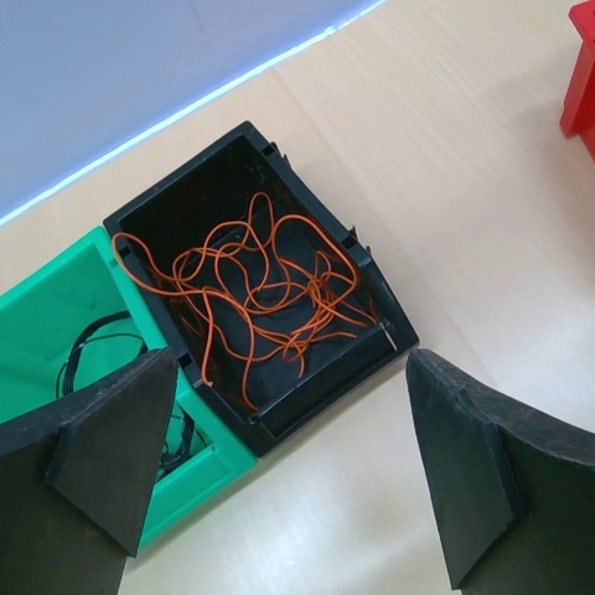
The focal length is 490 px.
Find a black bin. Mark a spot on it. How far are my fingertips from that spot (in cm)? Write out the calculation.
Where the fingertips would meet: at (290, 357), depth ≈ 14.9 cm
Black bin: at (197, 187), depth ≈ 33.1 cm
Forward = object depth - fingertip depth = 33.1 - 14.9 = 18.2 cm
Right of the fingertips ≈ -7.1 cm
Down from the fingertips ≈ -9.6 cm
Distance = √(forward² + right² + down²) = √(18.2² + (-7.1)² + (-9.6)²) = 21.8 cm
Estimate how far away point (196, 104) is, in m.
0.450
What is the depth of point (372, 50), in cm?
42.4
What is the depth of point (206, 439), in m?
0.297
